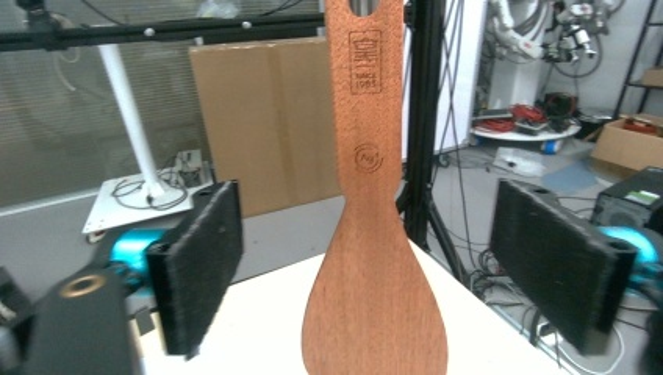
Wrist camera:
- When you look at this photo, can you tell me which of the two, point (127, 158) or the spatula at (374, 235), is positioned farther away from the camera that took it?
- Point (127, 158).
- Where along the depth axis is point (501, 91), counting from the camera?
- 2.63m.
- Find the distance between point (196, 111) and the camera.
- 2.20m.
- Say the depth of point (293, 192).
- 1.92m.
